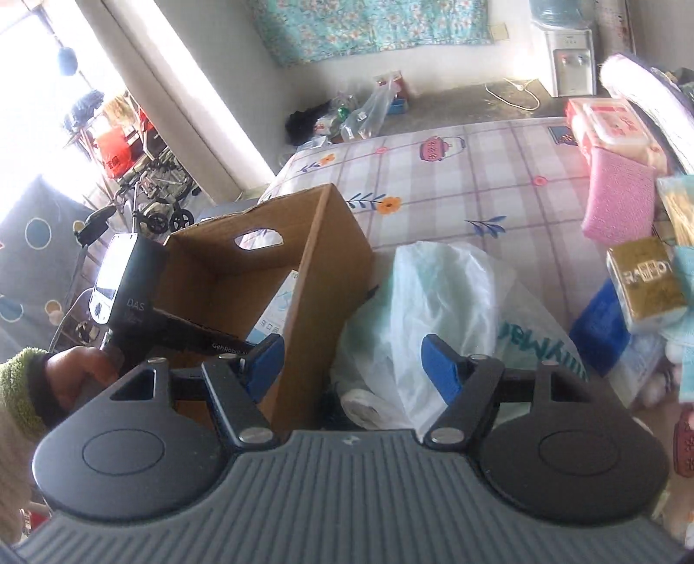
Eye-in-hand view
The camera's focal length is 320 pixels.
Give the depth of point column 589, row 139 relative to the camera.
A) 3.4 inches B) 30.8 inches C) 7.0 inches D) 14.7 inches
D
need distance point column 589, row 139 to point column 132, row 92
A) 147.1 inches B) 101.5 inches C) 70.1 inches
C
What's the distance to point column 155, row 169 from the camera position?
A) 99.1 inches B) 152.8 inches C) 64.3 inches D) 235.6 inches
C
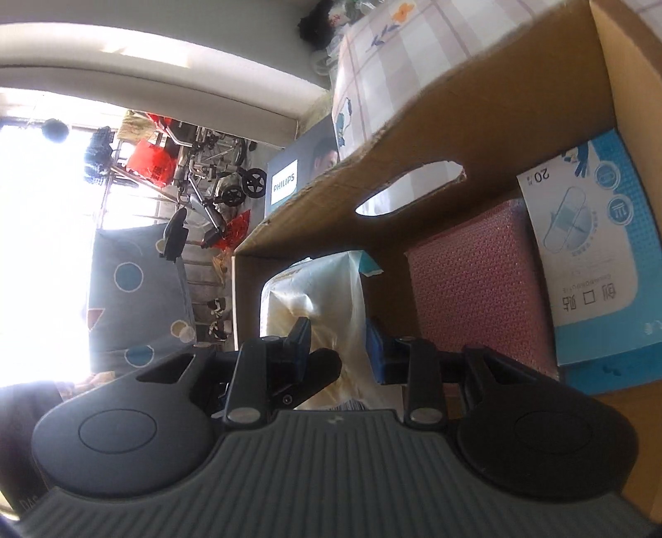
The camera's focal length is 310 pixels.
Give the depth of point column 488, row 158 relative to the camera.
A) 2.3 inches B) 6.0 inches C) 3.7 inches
B
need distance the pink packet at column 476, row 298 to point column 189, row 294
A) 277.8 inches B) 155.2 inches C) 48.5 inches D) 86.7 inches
D
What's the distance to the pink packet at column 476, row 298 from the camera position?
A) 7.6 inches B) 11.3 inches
A
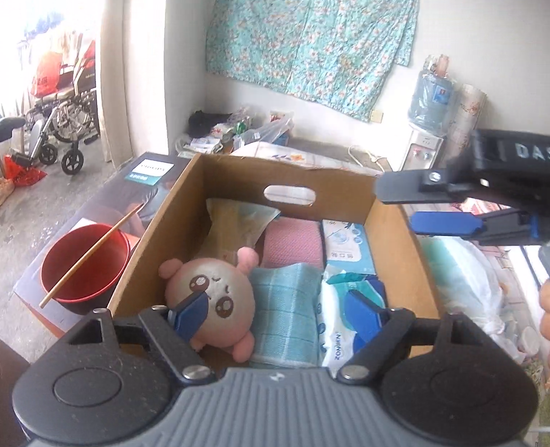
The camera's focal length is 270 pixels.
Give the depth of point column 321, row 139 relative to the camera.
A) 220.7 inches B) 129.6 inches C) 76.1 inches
C
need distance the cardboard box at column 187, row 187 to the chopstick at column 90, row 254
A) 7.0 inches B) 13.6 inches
A
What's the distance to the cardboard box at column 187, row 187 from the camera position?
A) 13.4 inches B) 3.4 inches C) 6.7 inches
A
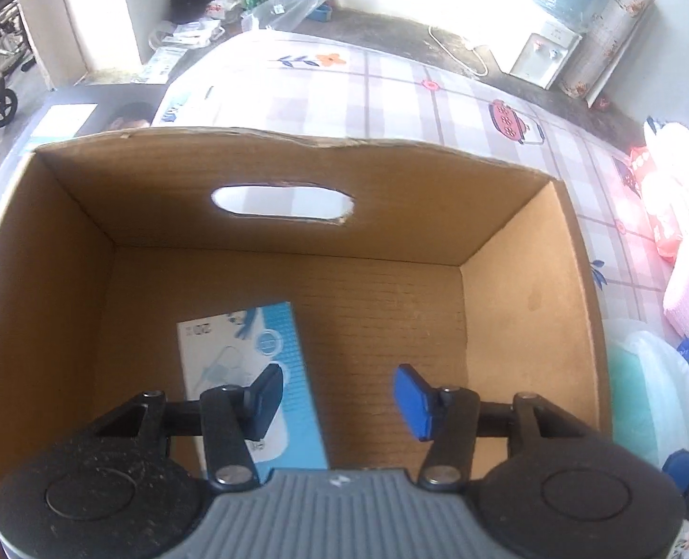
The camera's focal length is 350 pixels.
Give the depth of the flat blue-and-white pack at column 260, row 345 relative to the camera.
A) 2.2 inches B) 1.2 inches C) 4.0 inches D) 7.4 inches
D
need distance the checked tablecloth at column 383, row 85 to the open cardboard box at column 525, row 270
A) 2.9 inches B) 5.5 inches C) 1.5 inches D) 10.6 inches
D
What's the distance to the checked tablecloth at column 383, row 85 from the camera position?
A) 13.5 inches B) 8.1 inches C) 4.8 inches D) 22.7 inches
A
